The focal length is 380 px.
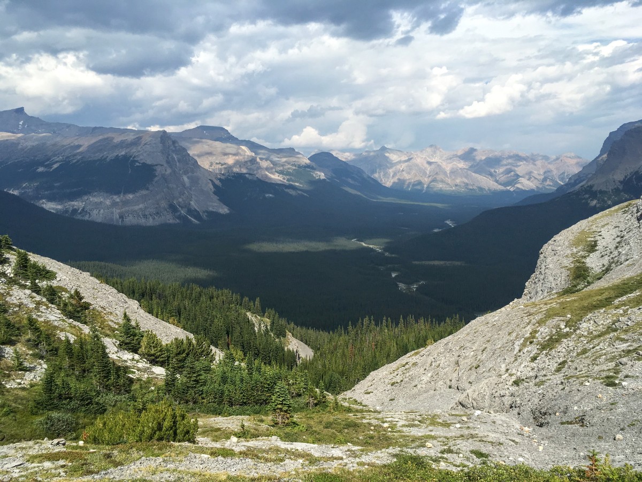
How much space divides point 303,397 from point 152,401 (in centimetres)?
3005

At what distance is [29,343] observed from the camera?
71.1 meters

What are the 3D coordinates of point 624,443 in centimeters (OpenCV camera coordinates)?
(2597, 1731, 3247)

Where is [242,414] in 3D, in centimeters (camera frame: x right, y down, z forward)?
(-1427, 3129, 6850)

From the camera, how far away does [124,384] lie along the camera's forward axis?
2707 inches

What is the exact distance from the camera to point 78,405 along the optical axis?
5525cm

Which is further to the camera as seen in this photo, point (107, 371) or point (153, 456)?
point (107, 371)

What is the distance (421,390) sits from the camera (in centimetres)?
7462

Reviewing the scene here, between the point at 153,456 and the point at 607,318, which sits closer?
the point at 153,456

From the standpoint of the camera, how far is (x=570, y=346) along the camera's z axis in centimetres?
5391

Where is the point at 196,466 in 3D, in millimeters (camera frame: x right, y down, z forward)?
(-10242, 18444, 31062)

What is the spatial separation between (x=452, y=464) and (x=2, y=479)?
114 ft

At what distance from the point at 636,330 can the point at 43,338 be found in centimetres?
9640

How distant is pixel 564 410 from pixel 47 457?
51.1 meters

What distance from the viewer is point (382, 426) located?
167 feet

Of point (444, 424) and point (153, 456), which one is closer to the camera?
point (153, 456)

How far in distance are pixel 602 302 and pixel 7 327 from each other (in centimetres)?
10190

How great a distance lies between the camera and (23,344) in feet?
230

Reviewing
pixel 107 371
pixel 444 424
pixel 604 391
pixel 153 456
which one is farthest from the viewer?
pixel 107 371

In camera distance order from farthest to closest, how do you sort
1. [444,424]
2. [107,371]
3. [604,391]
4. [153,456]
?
[107,371] → [444,424] → [604,391] → [153,456]

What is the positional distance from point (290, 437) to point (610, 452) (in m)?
31.5

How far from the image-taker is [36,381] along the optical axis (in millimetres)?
61094

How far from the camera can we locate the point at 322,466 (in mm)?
32250
